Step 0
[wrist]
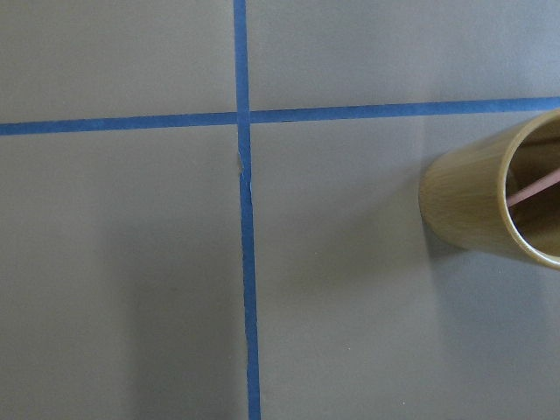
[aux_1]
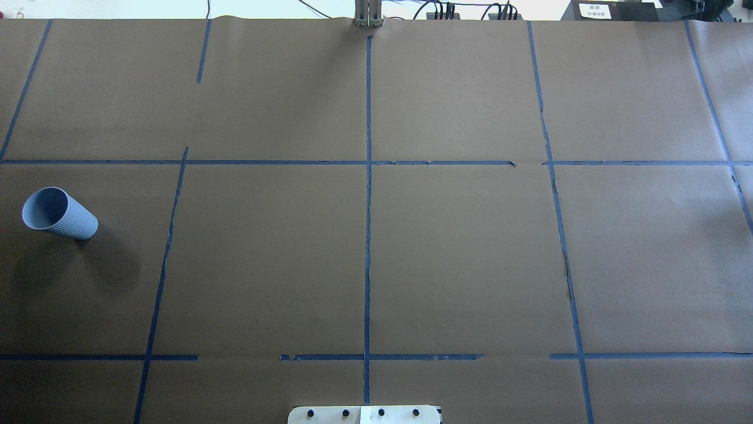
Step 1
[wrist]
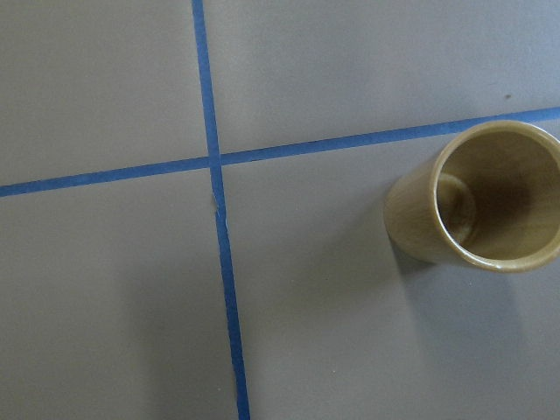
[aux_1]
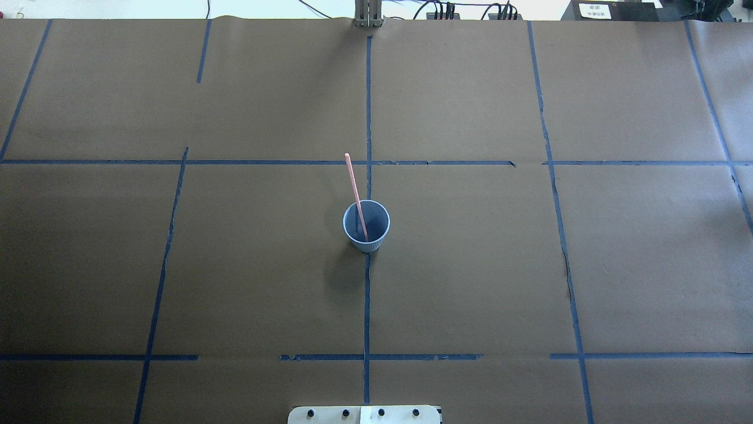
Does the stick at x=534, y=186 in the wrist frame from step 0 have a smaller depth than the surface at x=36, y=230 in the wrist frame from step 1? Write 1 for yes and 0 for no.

1

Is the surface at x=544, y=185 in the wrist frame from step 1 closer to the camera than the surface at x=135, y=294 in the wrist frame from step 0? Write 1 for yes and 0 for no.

1

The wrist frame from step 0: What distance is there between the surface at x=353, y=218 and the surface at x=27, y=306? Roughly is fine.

28 centimetres

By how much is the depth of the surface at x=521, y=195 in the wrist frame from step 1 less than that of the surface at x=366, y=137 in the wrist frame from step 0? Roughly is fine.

6 centimetres

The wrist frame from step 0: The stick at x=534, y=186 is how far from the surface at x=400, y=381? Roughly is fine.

18 centimetres

